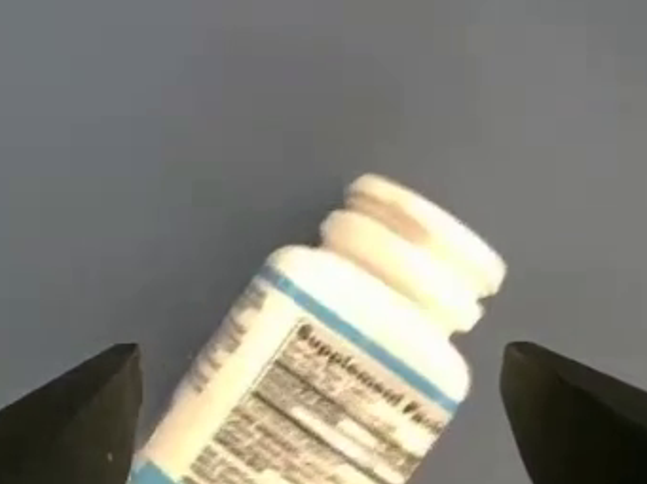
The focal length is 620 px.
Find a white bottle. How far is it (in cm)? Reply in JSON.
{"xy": [323, 390], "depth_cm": 11.5}
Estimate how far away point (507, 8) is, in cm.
15.8
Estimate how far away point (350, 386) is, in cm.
11.4
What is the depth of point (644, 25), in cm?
15.9
